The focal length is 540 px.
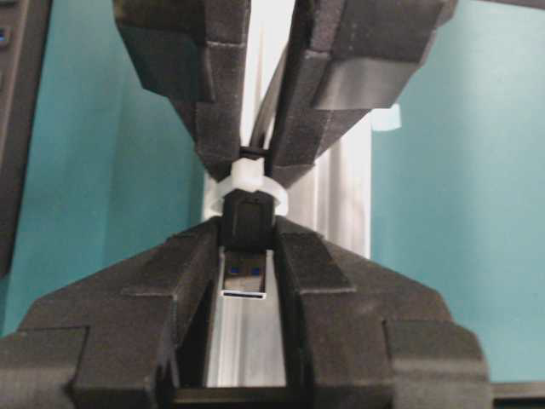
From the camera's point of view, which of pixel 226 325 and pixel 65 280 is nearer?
pixel 226 325

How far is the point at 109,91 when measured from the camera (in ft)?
0.790

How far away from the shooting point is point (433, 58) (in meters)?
0.234

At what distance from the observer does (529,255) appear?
208 mm

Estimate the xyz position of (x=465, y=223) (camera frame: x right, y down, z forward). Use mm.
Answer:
(80, 9, 213)

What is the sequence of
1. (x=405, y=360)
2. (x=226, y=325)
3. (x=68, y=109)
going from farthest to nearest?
(x=68, y=109)
(x=226, y=325)
(x=405, y=360)

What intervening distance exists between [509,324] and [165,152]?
0.152 m

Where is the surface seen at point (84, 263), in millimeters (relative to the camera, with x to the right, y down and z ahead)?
(-72, 25, 219)

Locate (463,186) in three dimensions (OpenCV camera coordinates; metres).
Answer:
(0.081, -0.006, 0.217)

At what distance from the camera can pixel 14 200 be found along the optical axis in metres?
0.225

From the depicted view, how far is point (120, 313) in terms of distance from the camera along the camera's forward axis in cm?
8.3

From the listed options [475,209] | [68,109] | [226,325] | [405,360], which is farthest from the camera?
[68,109]

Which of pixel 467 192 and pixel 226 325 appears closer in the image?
pixel 226 325

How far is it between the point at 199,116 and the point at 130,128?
0.115m

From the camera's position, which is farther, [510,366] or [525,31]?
[525,31]

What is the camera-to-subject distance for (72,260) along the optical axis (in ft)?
0.721

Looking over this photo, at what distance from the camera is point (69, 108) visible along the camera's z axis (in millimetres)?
240

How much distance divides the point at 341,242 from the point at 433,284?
0.043m

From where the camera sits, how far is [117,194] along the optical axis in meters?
0.227

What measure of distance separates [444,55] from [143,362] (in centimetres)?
20.6

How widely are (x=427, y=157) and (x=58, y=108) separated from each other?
16.1 centimetres

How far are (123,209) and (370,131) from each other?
0.108 m

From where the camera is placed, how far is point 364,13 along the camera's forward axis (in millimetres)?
101
